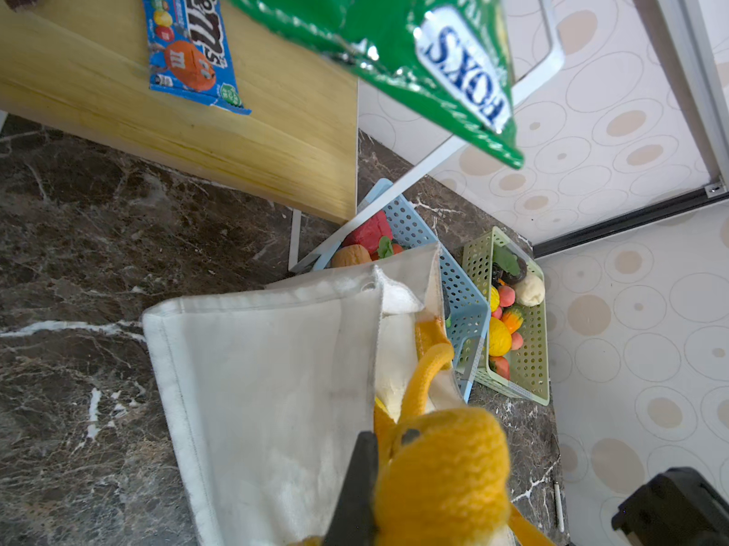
**Kindly provide the distance between the green packet at (426, 62) and the point at (604, 451). I need it in centimetres.**
95.2

**Tell me if the green packet at (426, 62) is farther away than the blue packet at (191, 51).**
No

**Which is nearer to us in this shot, the point at (482, 321) or the point at (158, 471)?**
point at (158, 471)

**How far do you reckon the blue packet at (191, 51) is from the point at (623, 341)? I need it in centimetres.**
96.8

**how far is the point at (675, 87) from the point at (158, 471) in real life
I need it in centimetres.**
84.2

